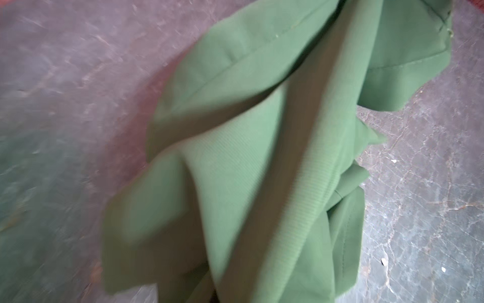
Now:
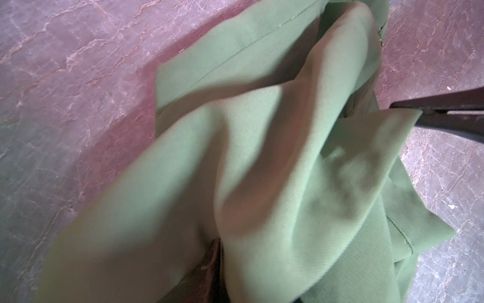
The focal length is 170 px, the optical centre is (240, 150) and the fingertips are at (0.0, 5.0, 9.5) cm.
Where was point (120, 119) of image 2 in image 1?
[123, 117]
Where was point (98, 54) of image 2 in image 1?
[105, 74]
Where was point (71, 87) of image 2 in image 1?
[86, 98]
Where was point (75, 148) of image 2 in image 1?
[91, 140]
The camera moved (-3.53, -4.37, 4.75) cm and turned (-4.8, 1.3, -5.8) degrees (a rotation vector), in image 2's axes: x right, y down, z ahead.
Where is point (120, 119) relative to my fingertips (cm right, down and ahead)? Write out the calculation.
Same point in image 1: (123, 117)
Lens distortion: small
Without the rotation = (123, 117) rotated by (4.8, -1.3, 5.8) degrees = (119, 89)
Parallax in y = 89 - 119 = -30 px
Pixels from centre = 89 - 150 = -61 px
Depth = (focal length × move down - pixels from centre × move ahead) / parallax = (170 × (-4.37) - (-61) × 4.75) / (-30) = (-742.9 - (-289.75)) / (-30) = -453.15 / (-30) = 15.1 cm
Right of the camera ≈ -10.6 cm
Down from the camera ≈ -2.5 cm
Offset = (right, down, depth) - fingertips = (-10.6, -2.5, 15.1) - (0.0, 5.0, 9.5) = (-10.6, -7.5, 5.6) cm
Would the fingertips close on that exact spot? no
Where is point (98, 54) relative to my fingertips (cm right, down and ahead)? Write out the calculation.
Same point in image 1: (105, 74)
Lens distortion: small
Without the rotation = (105, 74) rotated by (4.8, -1.3, 5.8) degrees = (102, 40)
Parallax in y = 40 - 54 = -14 px
Pixels from centre = 40 - 150 = -110 px
Depth = (focal length × move down - pixels from centre × move ahead) / parallax = (170 × (-4.37) - (-110) × 4.75) / (-14) = (-742.9 - (-522.5)) / (-14) = -220.4 / (-14) = 15.7 cm
Right of the camera ≈ -13.1 cm
Down from the camera ≈ -8.2 cm
Offset = (right, down, depth) - fingertips = (-13.1, -8.2, 15.7) - (0.0, 5.0, 9.5) = (-13.1, -13.2, 6.2) cm
Would the fingertips close on that exact spot? no
